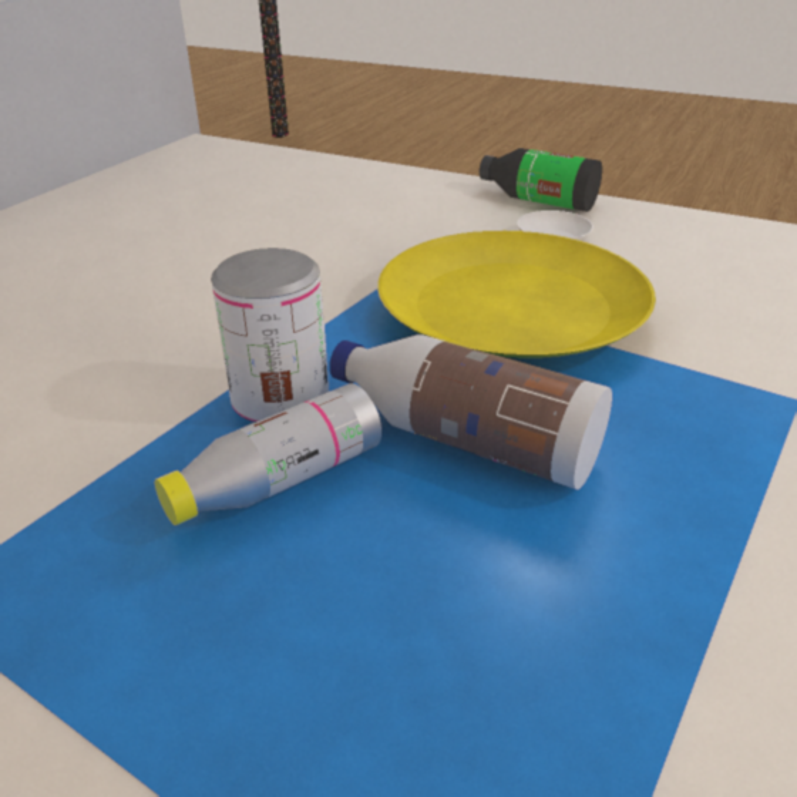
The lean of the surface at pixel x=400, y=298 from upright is 61°.
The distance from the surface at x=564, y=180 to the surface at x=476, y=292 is 24.7 cm.
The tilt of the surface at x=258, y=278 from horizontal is 0°.
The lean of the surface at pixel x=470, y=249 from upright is 60°.
